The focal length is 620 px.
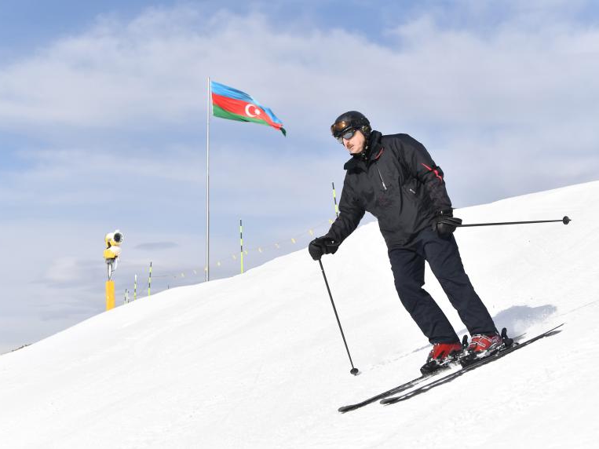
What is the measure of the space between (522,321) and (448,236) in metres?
1.62

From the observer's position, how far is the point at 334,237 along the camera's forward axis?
4894 millimetres

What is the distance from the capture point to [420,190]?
14.5ft

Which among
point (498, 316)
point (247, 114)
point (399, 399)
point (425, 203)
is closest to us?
point (399, 399)

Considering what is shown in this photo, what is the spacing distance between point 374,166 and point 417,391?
5.26 ft

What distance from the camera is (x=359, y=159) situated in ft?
14.9

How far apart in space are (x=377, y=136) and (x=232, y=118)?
48.3ft

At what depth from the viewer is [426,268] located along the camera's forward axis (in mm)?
9745

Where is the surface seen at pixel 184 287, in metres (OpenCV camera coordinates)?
(-2.43, 1.33, 13.12)

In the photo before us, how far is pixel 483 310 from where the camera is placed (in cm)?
430

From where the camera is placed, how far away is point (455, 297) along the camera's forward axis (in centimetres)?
434

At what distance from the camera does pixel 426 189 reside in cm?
436

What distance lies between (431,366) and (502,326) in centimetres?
155

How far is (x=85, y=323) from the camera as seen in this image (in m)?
12.7

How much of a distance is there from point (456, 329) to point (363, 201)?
224 cm

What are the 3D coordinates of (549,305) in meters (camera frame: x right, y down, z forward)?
(2.35, 0.76, 5.85)

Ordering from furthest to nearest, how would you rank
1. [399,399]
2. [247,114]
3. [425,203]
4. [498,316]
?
[247,114] > [498,316] > [425,203] > [399,399]

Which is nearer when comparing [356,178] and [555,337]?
[555,337]

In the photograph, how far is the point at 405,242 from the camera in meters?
4.44

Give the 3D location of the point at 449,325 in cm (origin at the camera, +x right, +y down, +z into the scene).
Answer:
(109, 73, 454)

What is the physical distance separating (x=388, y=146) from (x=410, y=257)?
0.82m

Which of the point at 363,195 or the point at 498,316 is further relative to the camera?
the point at 498,316

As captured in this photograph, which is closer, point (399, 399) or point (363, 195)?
point (399, 399)
